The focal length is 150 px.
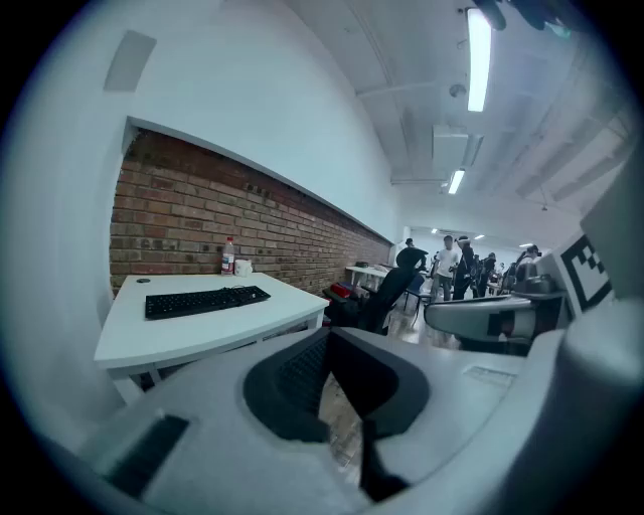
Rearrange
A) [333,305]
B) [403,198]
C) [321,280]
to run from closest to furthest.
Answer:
[333,305], [321,280], [403,198]

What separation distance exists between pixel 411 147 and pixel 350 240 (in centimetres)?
210.4

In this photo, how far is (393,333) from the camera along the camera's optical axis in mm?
1968

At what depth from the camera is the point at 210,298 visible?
1.453 ft

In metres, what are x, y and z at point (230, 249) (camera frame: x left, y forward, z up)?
(0.536, 0.780, 0.033)

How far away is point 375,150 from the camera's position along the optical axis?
2115 mm

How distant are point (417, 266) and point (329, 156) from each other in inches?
46.20

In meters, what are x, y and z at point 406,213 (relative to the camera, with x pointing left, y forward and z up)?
(-2.407, 4.180, 1.262)

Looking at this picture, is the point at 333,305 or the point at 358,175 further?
the point at 358,175

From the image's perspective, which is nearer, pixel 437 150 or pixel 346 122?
pixel 346 122

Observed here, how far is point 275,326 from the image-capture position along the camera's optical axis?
45.2 centimetres

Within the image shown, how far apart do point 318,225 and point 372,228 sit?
1.350 m

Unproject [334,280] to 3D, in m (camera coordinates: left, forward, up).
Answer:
(-0.118, 2.016, -0.328)

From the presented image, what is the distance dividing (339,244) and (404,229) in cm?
329.2

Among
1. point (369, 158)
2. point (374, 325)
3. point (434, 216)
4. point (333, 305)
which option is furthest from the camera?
point (434, 216)

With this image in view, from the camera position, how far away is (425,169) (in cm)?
267.7

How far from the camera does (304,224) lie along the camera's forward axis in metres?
1.358

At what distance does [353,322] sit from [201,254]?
1.129 metres

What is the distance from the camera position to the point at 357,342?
8.6 centimetres

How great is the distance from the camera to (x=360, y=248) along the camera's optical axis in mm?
2593

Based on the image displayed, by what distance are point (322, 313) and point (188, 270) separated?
75.4cm

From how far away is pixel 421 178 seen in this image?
9.728 feet

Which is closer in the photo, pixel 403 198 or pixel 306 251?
pixel 306 251
